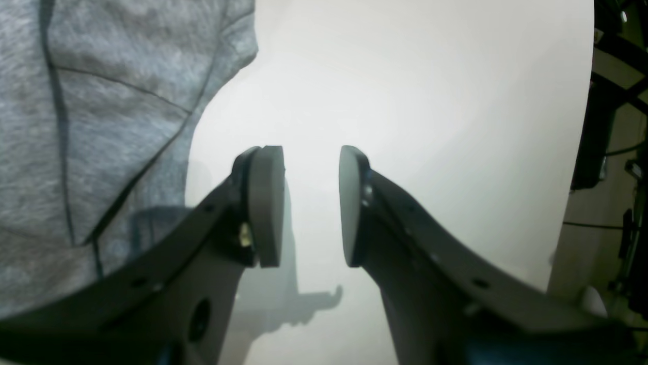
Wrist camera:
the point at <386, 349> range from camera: 24.5 centimeters
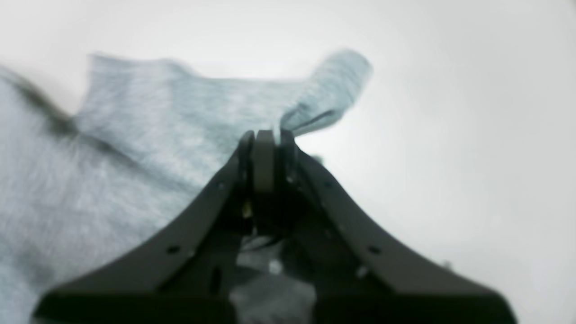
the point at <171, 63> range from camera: 14.4 centimeters
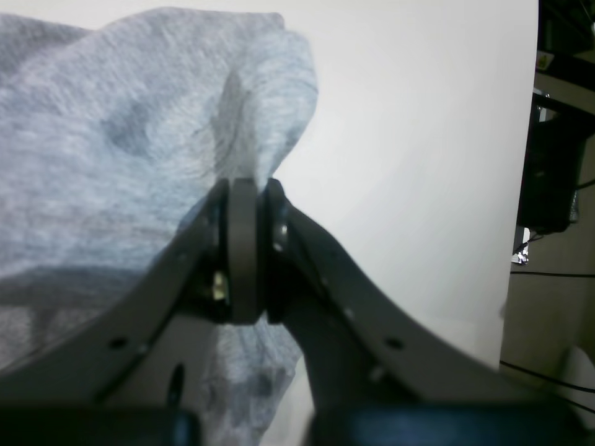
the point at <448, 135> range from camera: 30.6 centimeters
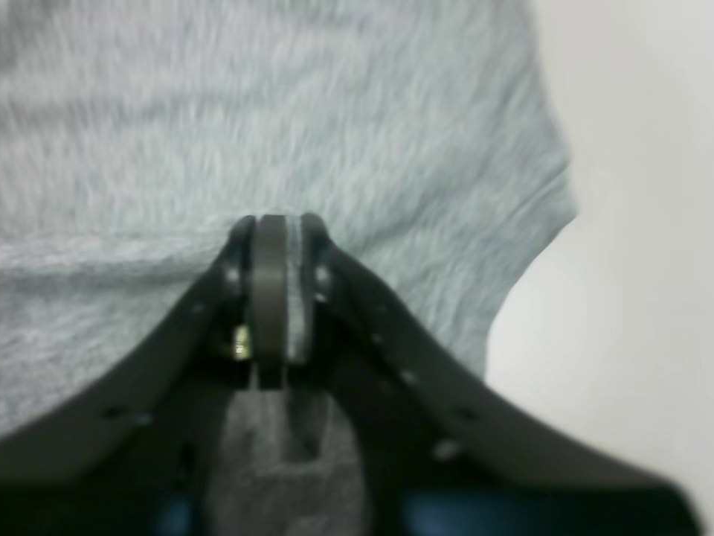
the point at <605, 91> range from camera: 21.0 centimeters
